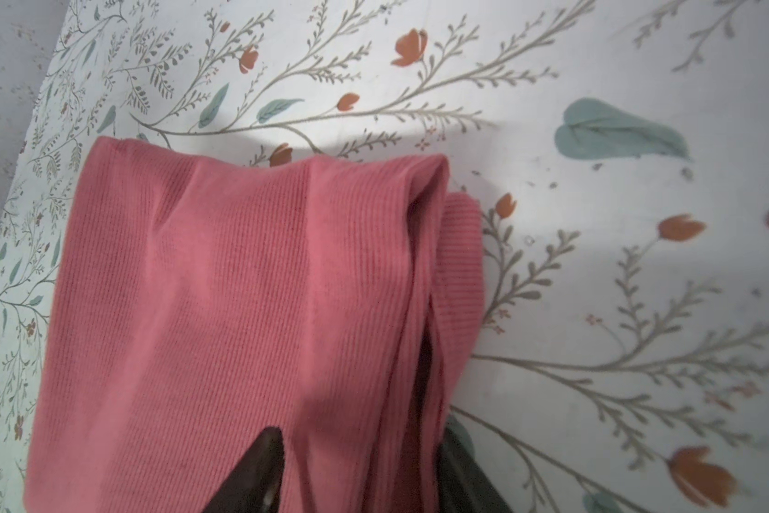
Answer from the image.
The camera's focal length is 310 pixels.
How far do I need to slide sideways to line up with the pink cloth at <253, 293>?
0.037 meters left.
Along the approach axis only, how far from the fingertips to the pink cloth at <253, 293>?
0.037 meters.
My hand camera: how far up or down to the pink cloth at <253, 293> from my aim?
0.029 meters up.
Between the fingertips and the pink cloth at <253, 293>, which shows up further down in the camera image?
The fingertips.
